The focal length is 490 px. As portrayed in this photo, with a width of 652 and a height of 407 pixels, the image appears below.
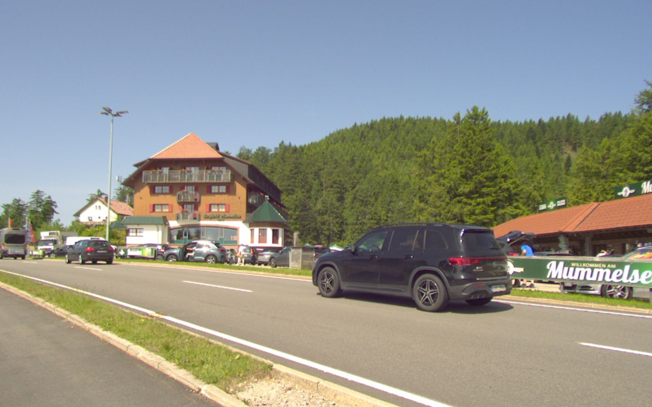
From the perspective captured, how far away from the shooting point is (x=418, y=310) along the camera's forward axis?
9378 millimetres

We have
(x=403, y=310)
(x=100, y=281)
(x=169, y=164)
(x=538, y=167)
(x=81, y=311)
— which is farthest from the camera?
(x=538, y=167)

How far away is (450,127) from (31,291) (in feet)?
208

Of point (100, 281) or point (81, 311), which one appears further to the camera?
point (100, 281)

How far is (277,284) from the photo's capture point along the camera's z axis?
15.2m

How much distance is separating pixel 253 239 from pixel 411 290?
65630mm

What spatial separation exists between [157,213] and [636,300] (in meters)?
73.5

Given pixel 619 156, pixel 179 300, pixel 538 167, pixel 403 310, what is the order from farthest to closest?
pixel 538 167 > pixel 619 156 > pixel 179 300 > pixel 403 310

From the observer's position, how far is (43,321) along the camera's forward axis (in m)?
8.12

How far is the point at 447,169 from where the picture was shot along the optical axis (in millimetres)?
68819

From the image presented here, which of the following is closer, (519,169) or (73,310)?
(73,310)

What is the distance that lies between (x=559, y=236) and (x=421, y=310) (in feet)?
114

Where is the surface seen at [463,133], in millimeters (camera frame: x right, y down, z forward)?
(18206, -9055, 66312)

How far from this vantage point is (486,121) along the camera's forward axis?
218 ft

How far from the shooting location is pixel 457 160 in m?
69.1

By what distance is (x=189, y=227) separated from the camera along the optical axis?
246 feet

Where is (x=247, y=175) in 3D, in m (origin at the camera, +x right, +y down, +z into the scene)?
(-12.45, -4.32, 76.38)

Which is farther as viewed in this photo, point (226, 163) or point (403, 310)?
point (226, 163)

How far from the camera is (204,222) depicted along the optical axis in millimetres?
74991

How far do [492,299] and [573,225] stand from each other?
33184 mm

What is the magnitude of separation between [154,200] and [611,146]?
65.6 m

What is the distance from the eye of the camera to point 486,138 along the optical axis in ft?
214

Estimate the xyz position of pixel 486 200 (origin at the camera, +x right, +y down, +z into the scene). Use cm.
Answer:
(2028, -38, 6289)
